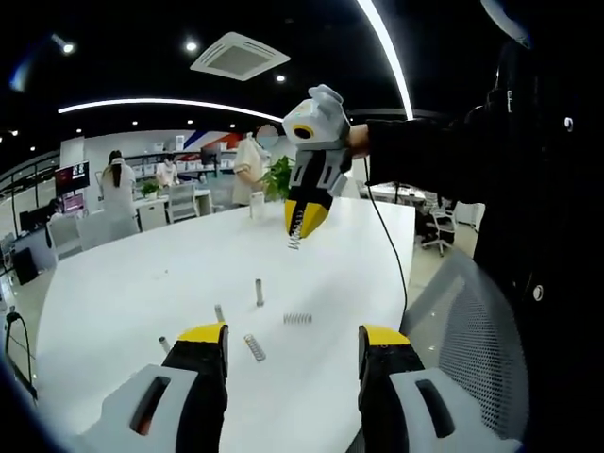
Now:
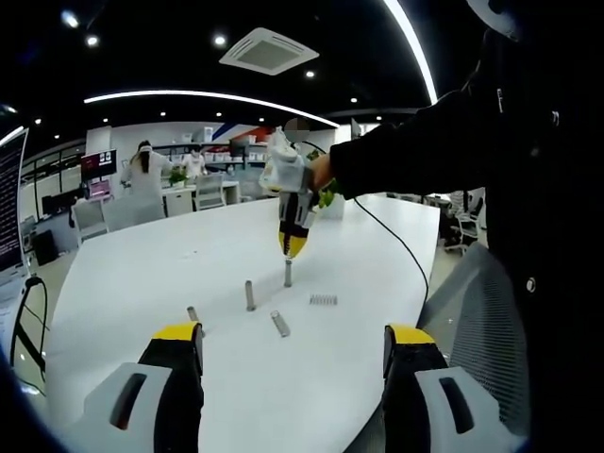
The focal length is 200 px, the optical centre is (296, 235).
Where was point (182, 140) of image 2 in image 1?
[154, 149]
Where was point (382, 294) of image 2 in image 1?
[360, 306]
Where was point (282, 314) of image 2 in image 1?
[256, 337]
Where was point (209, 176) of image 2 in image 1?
[181, 186]
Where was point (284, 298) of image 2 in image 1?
[257, 319]
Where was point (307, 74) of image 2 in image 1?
[277, 78]
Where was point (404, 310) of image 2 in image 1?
[383, 322]
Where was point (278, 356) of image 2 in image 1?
[257, 381]
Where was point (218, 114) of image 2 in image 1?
[189, 122]
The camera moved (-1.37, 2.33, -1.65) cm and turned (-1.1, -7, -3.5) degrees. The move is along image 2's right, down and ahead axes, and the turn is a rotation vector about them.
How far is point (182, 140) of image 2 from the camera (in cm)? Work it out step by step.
Match in image 1: (154, 149)
Lens distortion: too large to triangulate
Depth ≈ 427.4 cm
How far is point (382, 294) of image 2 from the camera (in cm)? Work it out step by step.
Match in image 1: (360, 306)
Lens distortion: too large to triangulate
Depth ≈ 37.7 cm
